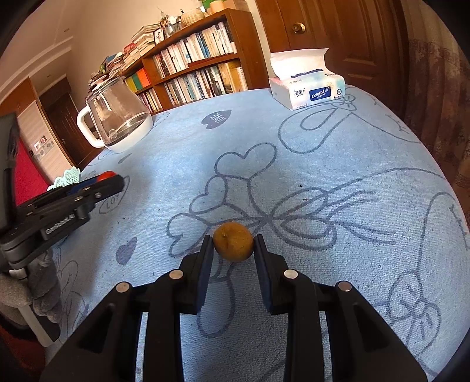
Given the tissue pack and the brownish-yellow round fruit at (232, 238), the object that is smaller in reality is the brownish-yellow round fruit.
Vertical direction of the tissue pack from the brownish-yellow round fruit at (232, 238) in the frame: up
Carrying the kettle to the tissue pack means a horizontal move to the right in the frame.
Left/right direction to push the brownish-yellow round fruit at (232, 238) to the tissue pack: right.
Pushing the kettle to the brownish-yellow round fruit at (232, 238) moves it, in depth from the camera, closer
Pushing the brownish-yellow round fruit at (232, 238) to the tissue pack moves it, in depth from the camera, farther
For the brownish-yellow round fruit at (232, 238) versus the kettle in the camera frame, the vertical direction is down.
